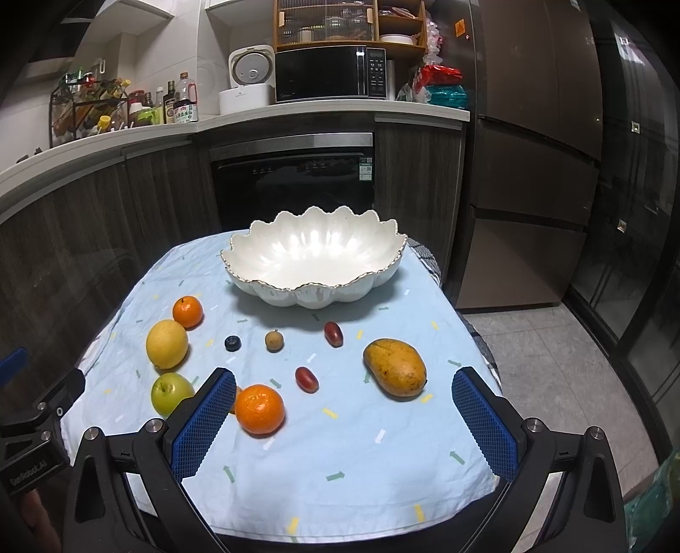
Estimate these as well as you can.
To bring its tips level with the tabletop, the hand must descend 114 millimeters.
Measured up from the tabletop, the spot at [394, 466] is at 0 millimeters.
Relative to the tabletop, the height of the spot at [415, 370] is 31 millimeters.
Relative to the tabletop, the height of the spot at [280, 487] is 0 millimeters.
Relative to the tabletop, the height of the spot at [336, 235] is 24 millimeters.
